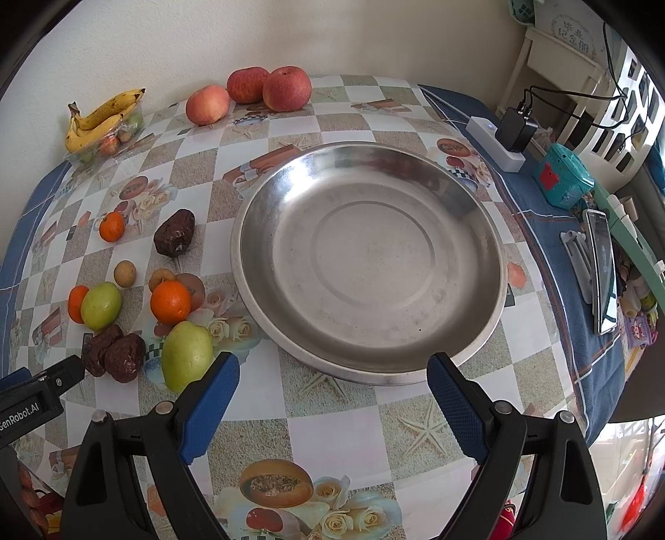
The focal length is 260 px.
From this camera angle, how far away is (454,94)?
41.2 cm

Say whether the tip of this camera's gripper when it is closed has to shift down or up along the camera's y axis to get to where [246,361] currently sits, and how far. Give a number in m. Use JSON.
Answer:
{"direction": "down", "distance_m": 0.021}

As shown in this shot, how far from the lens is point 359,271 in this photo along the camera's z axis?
0.702 ft

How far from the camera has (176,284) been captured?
0.175 m

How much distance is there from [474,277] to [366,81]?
419 mm

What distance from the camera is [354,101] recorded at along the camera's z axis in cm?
34.8

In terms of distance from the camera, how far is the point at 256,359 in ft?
0.593

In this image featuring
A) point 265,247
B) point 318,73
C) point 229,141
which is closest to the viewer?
point 265,247

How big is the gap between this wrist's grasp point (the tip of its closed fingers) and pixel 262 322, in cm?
5.6

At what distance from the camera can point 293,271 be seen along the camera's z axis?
0.211m

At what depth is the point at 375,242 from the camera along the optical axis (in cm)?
22.7

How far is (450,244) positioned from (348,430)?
18.9 centimetres

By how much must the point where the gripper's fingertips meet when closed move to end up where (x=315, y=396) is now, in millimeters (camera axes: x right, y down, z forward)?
(-12, 43, 42)

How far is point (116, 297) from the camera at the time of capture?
6.90 inches

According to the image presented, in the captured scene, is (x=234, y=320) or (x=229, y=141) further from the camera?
(x=229, y=141)

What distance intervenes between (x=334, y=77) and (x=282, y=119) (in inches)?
7.64

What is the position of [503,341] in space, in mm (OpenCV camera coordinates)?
(157, 51, 190)

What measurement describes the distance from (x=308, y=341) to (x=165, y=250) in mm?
150

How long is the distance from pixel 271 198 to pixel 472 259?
19.5cm

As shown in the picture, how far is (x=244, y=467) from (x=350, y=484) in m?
0.077

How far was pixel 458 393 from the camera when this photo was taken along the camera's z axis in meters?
0.078

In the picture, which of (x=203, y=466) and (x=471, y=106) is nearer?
(x=203, y=466)

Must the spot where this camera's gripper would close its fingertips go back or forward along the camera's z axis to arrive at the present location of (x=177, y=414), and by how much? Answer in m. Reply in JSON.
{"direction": "back", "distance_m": 0.065}

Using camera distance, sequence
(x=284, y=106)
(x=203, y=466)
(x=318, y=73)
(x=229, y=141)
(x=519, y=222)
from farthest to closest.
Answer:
(x=318, y=73) > (x=284, y=106) > (x=229, y=141) > (x=519, y=222) > (x=203, y=466)

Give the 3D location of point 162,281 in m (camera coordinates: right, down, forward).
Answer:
(-0.140, -0.004, 0.179)

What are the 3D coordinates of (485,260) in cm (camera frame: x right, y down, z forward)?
(14.0, -2.3, 20.1)
